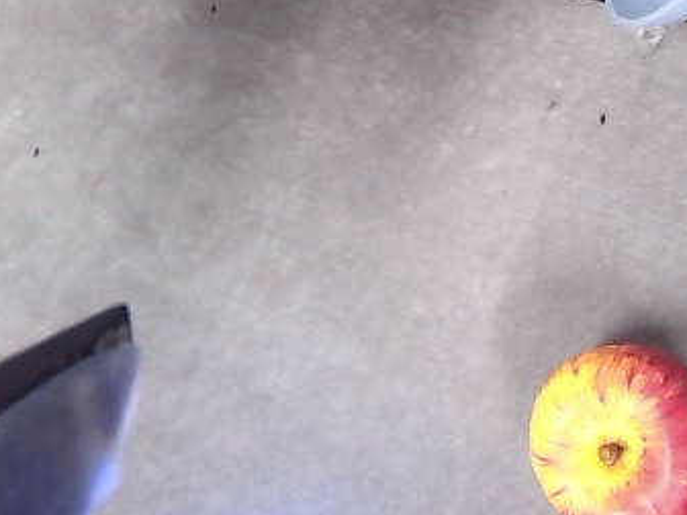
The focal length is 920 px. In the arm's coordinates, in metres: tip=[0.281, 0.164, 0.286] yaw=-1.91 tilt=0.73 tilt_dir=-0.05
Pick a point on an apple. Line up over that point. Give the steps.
Apple: at (634, 493)
Spot straight below the gripper: (620, 422)
Offset right in the image ~ 0.026 m
Offset up in the image ~ -0.020 m
Image right, in the arm's axes = (cos(yaw), sin(yaw)) = (cos(-1.91), sin(-1.91)) = (-0.333, -0.943)
Image up, in the arm's axes = (-sin(yaw), cos(yaw)) = (0.943, -0.333)
Move = offset right * image right + offset up * image up = 0.026 * (-0.333, -0.943) + (-0.020) * (0.943, -0.333) = (-0.028, -0.018) m
Target = tip + move = (0.281, 0.164) + (-0.028, -0.018) = (0.253, 0.146) m
Distance to move = sqrt((-0.028)**2 + (-0.018)**2) = 0.033 m
Lined up already (within 0.02 m)? 0.033 >= 0.02, so no
